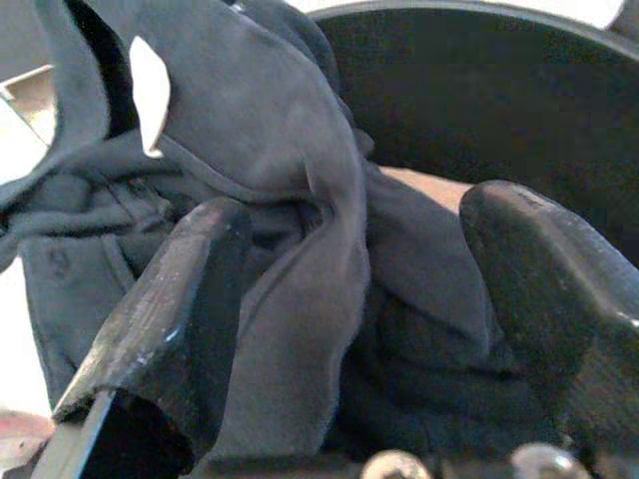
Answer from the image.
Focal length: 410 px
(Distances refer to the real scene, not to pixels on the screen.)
<question>How much distance lies between the spot at pixel <570, 225> and the spot at pixel <288, 414>, point to point? Roughly is fine.</question>
<answer>My estimate is 8 cm.</answer>
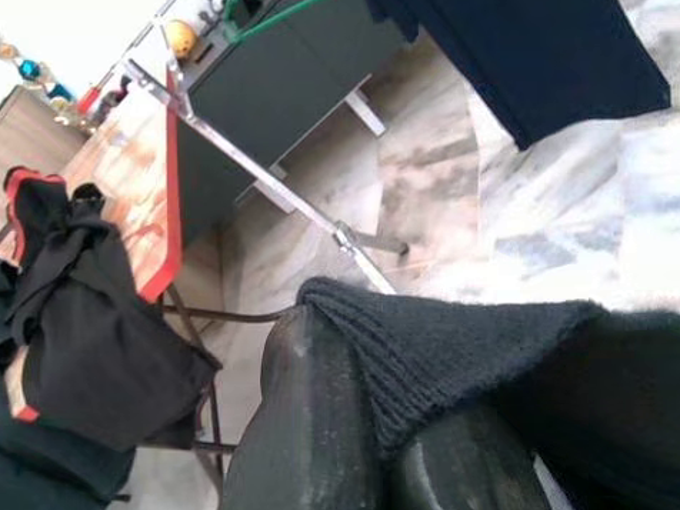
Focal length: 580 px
<question>How much distance lies between the spot at pixel <569, 163> and the spot at pixel <525, 173>, point to point? Roughly is fine.</question>
<answer>My estimate is 11 cm.</answer>
